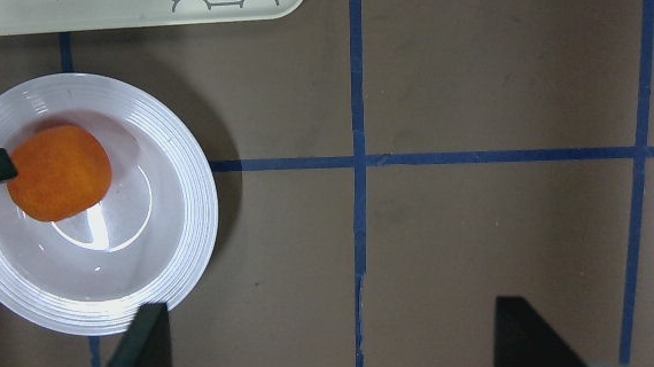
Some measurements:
Would a gripper entering from the right border of the photo reach the orange @ [63, 164] sooner than one entering from the left border? no
Taking leftward in the camera view as positive, is the sideways position of the orange @ [63, 164] minus that of the gripper positive or negative? positive
